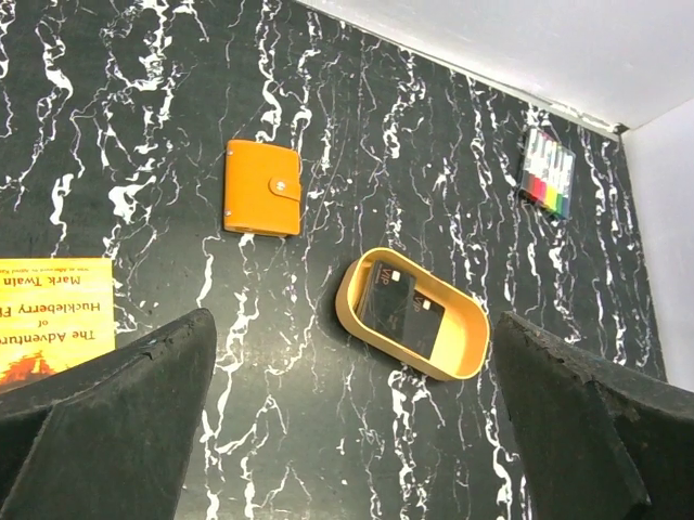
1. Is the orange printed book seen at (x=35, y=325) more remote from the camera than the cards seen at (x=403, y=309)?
No.
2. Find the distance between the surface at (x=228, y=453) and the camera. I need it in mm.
437 mm.
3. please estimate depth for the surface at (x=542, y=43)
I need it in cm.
73.7 cm.
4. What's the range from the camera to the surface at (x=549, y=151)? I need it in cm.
77.9 cm.
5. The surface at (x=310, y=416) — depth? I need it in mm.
481 mm.
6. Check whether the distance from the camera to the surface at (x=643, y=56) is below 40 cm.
No.
